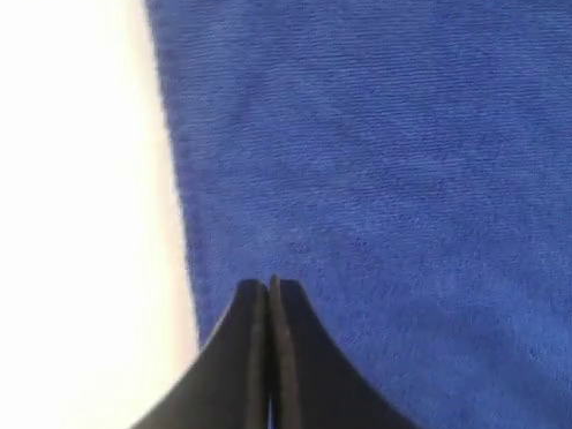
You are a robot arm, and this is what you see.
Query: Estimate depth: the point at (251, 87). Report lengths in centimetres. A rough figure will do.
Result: approximately 17 centimetres
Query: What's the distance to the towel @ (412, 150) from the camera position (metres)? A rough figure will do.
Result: approximately 0.18 metres
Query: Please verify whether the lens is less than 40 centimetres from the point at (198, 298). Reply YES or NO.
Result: YES
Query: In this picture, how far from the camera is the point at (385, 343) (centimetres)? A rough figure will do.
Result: approximately 19 centimetres
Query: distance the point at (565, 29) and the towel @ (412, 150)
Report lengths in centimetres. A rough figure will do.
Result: approximately 7 centimetres
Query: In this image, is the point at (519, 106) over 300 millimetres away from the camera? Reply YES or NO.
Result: NO
